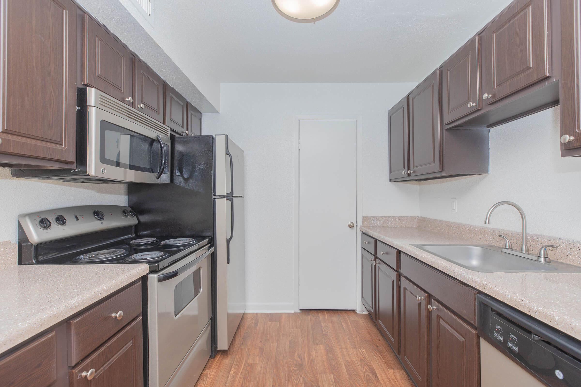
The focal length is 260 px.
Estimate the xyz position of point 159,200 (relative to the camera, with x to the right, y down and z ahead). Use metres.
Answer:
(-1.02, 0.06, 2.04)

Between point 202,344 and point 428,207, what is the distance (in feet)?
7.71

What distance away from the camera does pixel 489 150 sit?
184 centimetres

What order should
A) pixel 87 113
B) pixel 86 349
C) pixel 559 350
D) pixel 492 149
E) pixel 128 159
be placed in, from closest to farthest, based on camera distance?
pixel 559 350 < pixel 86 349 < pixel 87 113 < pixel 128 159 < pixel 492 149

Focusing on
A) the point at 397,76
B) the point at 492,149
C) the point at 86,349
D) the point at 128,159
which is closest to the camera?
the point at 86,349

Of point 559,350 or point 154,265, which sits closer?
point 559,350

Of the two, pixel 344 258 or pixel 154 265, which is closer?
pixel 154 265

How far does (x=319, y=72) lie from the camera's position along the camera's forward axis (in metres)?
2.63

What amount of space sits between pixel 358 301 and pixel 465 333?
1.82 metres

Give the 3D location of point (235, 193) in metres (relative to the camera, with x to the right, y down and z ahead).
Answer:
(-0.49, 0.00, 2.33)

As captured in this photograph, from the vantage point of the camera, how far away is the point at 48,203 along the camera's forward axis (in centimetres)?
147

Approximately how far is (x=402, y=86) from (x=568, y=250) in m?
2.17

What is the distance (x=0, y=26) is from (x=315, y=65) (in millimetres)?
2117

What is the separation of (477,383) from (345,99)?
8.43ft

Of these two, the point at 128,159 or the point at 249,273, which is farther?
the point at 249,273

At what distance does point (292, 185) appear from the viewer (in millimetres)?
2861

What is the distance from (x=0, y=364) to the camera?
62 centimetres

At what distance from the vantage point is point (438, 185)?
8.18 ft

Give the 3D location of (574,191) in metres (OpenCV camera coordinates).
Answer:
(1.40, -0.01, 1.30)

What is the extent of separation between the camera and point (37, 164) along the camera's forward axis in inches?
41.3

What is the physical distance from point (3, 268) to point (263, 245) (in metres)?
1.96

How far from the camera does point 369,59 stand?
239 centimetres

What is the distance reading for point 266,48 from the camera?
220 centimetres
